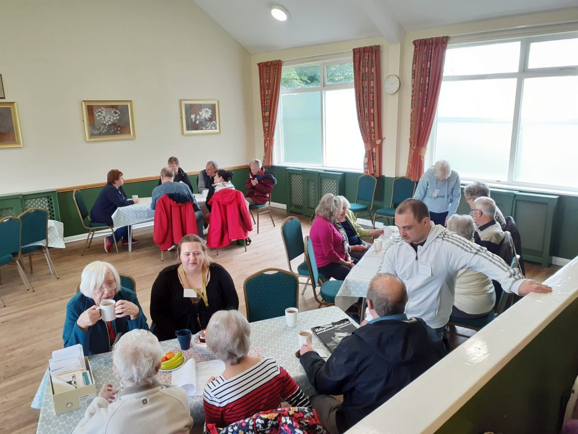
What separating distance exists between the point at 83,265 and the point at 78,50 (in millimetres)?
3377

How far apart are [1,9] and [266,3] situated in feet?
12.3

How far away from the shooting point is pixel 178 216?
565 cm

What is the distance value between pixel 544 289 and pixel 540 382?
1.18ft

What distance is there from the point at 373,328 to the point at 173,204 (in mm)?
4333

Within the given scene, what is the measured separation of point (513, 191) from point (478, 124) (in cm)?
112

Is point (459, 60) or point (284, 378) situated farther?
point (459, 60)

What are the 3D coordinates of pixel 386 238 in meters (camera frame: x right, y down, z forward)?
(0.95, 0.21, 4.00)

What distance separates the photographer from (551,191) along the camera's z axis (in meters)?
5.25

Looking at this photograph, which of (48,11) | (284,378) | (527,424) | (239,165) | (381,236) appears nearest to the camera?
(527,424)

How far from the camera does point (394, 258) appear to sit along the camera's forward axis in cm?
265

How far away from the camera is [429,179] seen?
5203 millimetres

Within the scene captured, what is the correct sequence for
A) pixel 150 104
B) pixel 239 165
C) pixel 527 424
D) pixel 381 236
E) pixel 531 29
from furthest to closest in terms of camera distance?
1. pixel 239 165
2. pixel 150 104
3. pixel 531 29
4. pixel 381 236
5. pixel 527 424

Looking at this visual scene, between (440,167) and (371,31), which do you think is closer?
(440,167)

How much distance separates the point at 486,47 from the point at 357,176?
2.73m

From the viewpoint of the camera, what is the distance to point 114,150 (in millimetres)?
6949

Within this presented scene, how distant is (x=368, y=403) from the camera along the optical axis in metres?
1.74

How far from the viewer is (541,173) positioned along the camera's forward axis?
5.45m

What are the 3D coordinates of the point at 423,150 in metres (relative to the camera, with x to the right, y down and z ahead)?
(2.02, -1.00, 6.20)

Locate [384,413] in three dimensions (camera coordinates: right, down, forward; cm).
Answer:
(21, 43, 91)

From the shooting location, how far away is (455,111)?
6.09 m

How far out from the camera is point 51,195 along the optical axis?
20.7 ft
